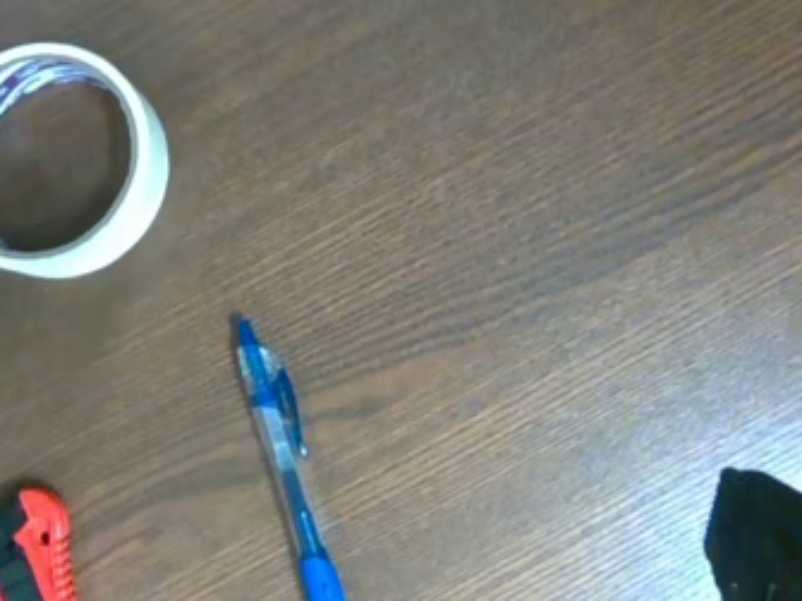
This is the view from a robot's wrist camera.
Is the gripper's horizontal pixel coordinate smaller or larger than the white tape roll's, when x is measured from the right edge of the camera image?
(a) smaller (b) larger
a

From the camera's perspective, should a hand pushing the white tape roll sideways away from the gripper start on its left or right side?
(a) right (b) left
a

